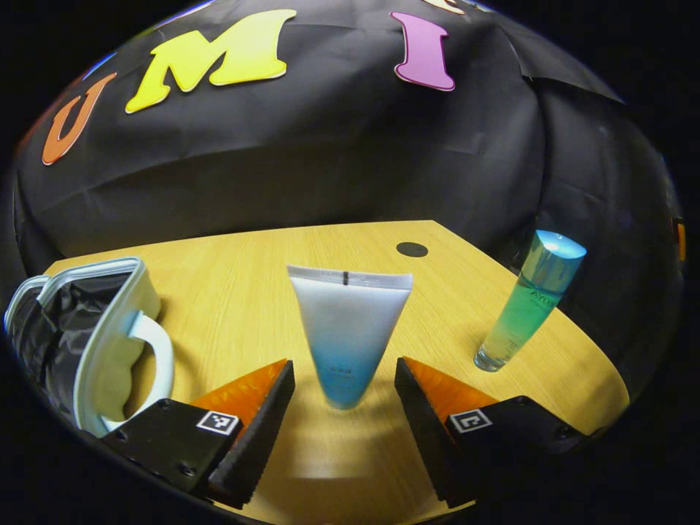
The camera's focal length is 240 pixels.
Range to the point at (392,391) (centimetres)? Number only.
16
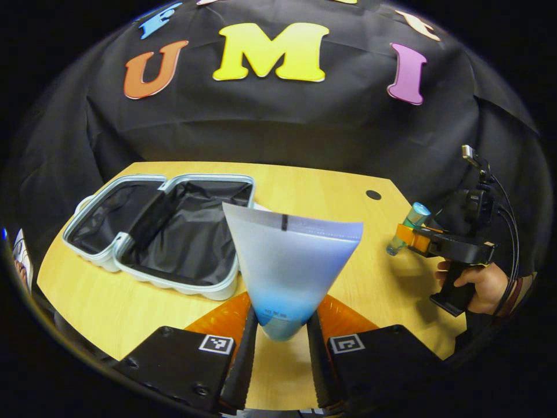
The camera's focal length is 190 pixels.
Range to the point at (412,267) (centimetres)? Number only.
32
